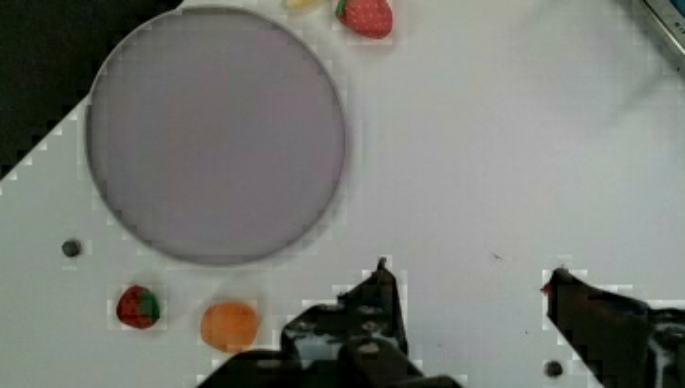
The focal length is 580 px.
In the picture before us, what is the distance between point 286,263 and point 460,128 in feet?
0.701

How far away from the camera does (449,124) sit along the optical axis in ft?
1.830

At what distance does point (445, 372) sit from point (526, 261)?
0.131m

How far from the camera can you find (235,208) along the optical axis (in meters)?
0.554

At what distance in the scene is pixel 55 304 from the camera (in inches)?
22.43

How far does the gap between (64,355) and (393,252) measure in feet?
1.084

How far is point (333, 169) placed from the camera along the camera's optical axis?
21.89 inches

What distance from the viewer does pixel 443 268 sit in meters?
0.555

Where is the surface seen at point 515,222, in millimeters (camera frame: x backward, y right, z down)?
(-553, 166, 27)

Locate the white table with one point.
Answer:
(483, 139)

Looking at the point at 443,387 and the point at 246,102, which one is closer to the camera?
the point at 443,387

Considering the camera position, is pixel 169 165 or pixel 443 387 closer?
pixel 443 387

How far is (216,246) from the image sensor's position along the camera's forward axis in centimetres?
55.5

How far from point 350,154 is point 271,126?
0.262 feet

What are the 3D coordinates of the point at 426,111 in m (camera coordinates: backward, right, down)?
(-0.559, 0.082, -0.080)

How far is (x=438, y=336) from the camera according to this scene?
1.815ft

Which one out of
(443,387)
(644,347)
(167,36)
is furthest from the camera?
(167,36)

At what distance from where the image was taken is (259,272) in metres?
0.562
